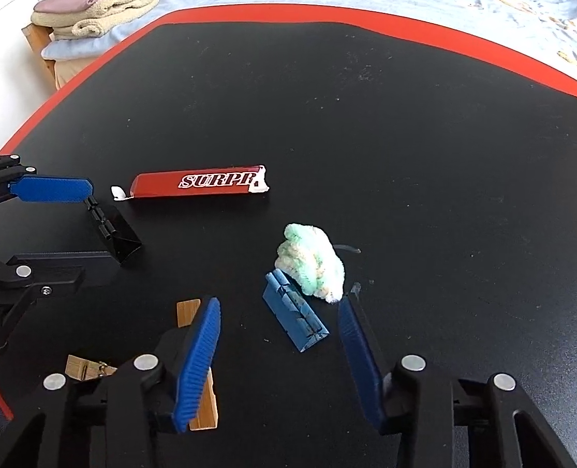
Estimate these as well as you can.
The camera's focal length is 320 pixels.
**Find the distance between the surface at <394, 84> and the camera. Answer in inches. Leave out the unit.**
8.8

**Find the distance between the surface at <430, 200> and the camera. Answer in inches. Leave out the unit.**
6.4

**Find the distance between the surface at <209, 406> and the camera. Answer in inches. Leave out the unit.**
4.5

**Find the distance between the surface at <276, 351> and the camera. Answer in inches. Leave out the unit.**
5.1

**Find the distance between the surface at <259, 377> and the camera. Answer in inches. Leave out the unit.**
4.9

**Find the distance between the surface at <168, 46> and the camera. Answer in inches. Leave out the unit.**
12.6

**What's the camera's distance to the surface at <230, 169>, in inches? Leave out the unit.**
6.6

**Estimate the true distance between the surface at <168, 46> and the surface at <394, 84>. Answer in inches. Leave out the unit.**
10.6

